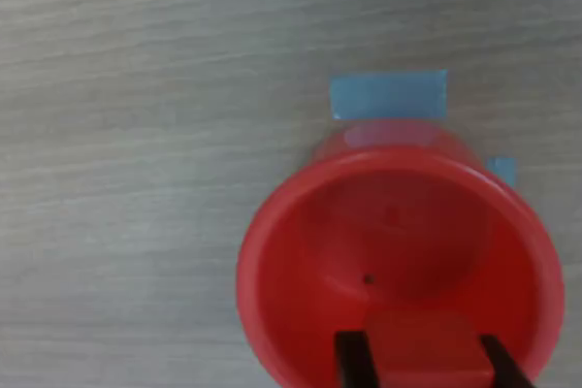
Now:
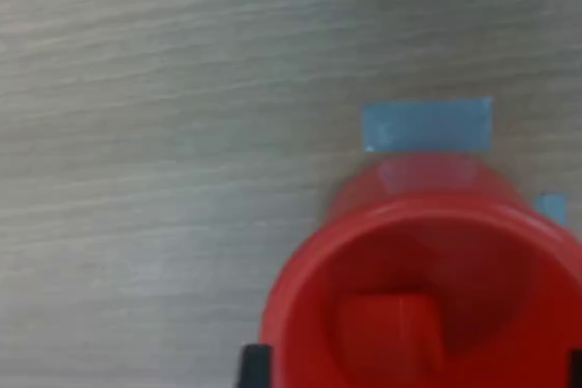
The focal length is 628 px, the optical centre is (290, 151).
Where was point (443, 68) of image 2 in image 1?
[401, 43]
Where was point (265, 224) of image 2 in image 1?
[242, 186]
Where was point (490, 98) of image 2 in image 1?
[444, 70]
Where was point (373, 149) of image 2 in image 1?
[339, 116]
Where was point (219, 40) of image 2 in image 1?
[197, 17]
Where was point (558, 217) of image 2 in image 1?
[505, 178]
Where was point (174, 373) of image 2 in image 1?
[162, 320]
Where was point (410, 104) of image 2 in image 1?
[372, 76]
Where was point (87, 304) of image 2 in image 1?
[81, 260]
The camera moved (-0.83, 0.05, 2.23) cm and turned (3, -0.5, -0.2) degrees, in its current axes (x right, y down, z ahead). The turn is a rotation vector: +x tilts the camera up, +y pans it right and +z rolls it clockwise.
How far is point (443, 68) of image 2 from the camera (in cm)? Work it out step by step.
Same point in image 1: (401, 43)
Lens distortion: small
With the camera's turn undone = (401, 43) rotated by (-3, 0.5, 0.2) degrees = (406, 77)
Shift in x = 406 − 443 = -37 px
Pixels from centre = 406 − 290 = 116 px
Depth = (focal length × move right − pixels from centre × move ahead) / shift = (628 × (-0.83) − 116 × 2.23) / (-37) = (-521.24 − 258.68) / (-37) = -779.92 / (-37) = 21.1 cm
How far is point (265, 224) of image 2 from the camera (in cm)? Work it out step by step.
Same point in image 1: (242, 186)
Lens distortion: small
With the camera's turn undone = (242, 186) rotated by (-3, 0.5, 0.2) degrees = (247, 219)
Shift in x = 247 − 265 = -18 px
Pixels from centre = 247 − 290 = -43 px
Depth = (focal length × move right − pixels from centre × move ahead) / shift = (628 × (-0.83) − (-43) × 2.23) / (-18) = (-521.24 − (-95.89)) / (-18) = -425.35 / (-18) = 23.6 cm
